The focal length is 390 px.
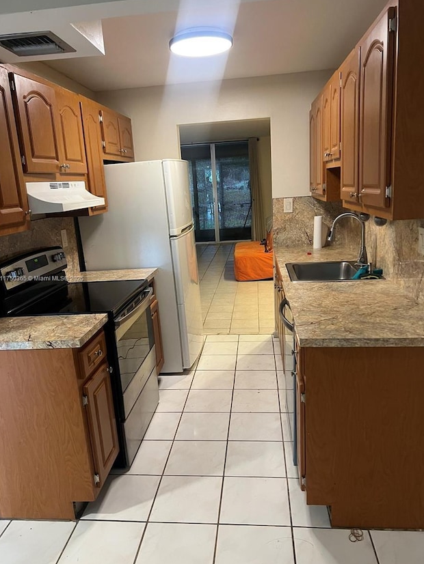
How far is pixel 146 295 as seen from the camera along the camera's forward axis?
2.57 metres

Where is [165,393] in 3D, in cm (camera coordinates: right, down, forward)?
(-34, 83, 290)

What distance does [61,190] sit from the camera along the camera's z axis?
7.31ft

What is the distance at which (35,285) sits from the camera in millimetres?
2357

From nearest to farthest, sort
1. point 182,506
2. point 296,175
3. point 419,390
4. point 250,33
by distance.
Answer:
point 419,390
point 182,506
point 250,33
point 296,175

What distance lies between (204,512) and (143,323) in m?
1.13

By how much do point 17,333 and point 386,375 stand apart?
1.56m

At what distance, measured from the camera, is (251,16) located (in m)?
2.10

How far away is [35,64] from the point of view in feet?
8.42

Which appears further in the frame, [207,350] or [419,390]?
[207,350]

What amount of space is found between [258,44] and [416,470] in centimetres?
256

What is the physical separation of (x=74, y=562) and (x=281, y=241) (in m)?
2.73

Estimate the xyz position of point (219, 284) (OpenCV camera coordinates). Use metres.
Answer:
(0.12, 0.04, 5.89)

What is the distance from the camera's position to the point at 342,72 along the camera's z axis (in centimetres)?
213

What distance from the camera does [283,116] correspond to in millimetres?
3358

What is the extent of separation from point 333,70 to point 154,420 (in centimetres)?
304

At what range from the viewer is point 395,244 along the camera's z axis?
2.14 m

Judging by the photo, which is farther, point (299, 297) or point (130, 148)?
point (130, 148)

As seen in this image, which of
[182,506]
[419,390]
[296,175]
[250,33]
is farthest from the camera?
[296,175]

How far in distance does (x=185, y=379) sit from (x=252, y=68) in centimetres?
250

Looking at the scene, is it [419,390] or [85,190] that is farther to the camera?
[85,190]

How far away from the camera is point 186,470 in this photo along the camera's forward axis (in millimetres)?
2102

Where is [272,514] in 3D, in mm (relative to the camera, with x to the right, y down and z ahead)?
(274, 1056, 1784)
